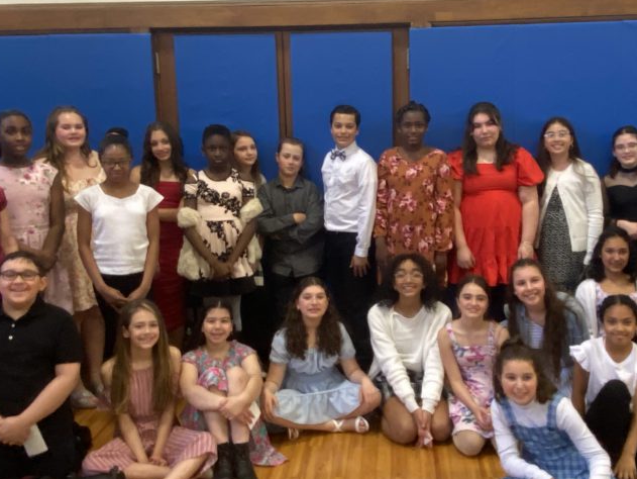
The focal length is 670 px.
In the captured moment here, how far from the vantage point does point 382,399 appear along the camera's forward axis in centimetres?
314

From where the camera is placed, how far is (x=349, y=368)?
124 inches

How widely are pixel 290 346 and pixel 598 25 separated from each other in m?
2.44

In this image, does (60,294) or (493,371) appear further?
(60,294)

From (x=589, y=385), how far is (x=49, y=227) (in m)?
2.47

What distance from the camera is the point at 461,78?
3756mm

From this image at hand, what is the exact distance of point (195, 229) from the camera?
3.35m

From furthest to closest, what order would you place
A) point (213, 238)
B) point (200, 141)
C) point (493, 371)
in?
point (200, 141)
point (213, 238)
point (493, 371)

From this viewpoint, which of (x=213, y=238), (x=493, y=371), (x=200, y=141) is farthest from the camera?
(x=200, y=141)

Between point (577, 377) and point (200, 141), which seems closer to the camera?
point (577, 377)

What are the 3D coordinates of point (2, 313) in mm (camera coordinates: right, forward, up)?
(-1161, 2571, -272)

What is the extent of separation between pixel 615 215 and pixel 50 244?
2.80 meters

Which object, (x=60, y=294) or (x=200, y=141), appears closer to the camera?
(x=60, y=294)

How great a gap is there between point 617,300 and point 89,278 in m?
2.45

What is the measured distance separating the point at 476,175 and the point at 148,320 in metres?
1.75

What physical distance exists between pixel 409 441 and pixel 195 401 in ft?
3.12

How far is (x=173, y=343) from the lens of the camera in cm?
364

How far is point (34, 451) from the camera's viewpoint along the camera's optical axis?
8.47 feet

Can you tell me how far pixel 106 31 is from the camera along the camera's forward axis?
4.00 metres

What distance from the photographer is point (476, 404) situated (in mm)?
2867

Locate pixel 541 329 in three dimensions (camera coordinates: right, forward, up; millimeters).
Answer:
(997, 2950, -403)

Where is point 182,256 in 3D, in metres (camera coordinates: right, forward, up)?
(-0.68, 3.45, -0.08)

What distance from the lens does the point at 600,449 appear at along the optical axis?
93.0 inches
